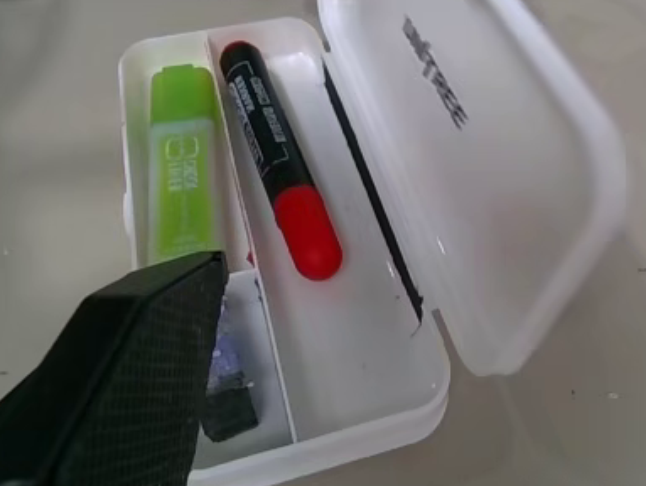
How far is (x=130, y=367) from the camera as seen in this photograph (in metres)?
0.071

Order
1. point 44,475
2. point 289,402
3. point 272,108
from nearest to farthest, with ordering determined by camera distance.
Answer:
point 44,475 → point 289,402 → point 272,108

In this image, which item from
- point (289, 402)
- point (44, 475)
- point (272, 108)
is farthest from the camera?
point (272, 108)

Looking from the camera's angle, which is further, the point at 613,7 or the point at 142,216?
the point at 613,7

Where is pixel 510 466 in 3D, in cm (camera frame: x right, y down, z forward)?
(5.3, 6.4, 18.7)

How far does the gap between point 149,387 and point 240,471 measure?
0.116m

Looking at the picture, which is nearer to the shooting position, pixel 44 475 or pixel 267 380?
pixel 44 475

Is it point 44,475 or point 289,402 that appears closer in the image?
point 44,475

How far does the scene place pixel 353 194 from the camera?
0.843 ft

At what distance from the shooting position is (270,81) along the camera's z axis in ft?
0.916

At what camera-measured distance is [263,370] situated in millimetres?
214

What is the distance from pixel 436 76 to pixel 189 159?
94 millimetres

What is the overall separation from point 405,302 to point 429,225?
27mm

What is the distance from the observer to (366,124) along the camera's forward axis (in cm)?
25.4

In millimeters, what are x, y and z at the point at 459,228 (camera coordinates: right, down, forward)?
(43, -5, 206)

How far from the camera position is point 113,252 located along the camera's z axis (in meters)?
0.254

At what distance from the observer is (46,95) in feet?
1.011

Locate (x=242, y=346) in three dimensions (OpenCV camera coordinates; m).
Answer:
(-0.025, 0.033, 0.220)

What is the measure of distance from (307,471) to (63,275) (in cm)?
11.8

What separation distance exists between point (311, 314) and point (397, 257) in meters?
0.036

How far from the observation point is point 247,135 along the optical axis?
0.863 feet

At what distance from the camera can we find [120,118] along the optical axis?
0.297m

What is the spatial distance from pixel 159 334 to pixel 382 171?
173 millimetres
